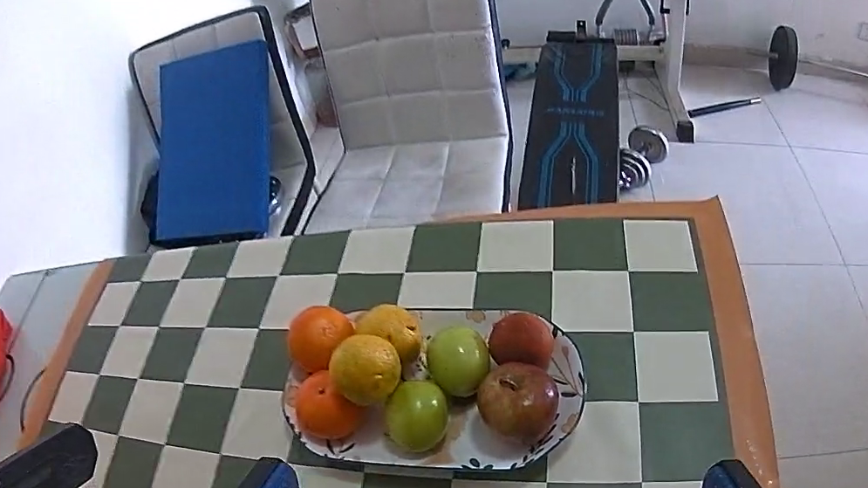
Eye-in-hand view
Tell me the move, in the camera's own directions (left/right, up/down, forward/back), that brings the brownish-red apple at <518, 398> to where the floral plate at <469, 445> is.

0.04 m left, 0.05 m down and 0.04 m forward

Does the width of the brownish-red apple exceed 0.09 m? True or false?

false

